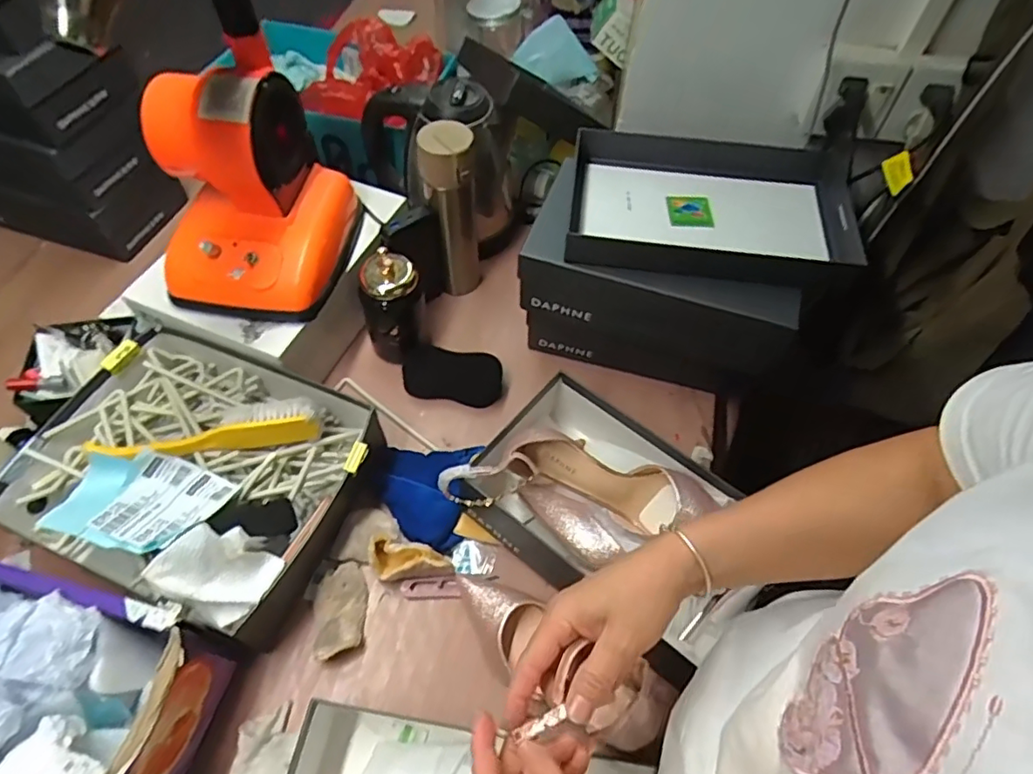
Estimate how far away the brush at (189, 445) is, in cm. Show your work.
Opposite edges: (86, 452), (321, 424)
Physical span across the view ≈ 25.6 cm
Span in the image = √((321 − 86)² + (452 − 424)²) = 237 px
Focal length ≈ 580 px
Depth = focal length × physical span / span in the image = 580 × 25.6 / 237 = 62.6 cm
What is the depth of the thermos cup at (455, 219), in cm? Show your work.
Opposite edges: (443, 120), (453, 295)
Physical span across the view ≈ 23.2 cm
Span in the image = √((453 − 443)² + (295 − 120)²) = 175 px
Depth = focal length × physical span / span in the image = 580 × 23.2 / 175 = 76.9 cm
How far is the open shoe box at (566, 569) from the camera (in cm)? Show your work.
Opposite edges: (501, 430), (730, 617)
Physical span across the view ≈ 31.7 cm
Span in the image = √((730 − 501)² + (617 − 430)²) = 296 px
Depth = focal length × physical span / span in the image = 580 × 31.7 / 296 = 62.1 cm
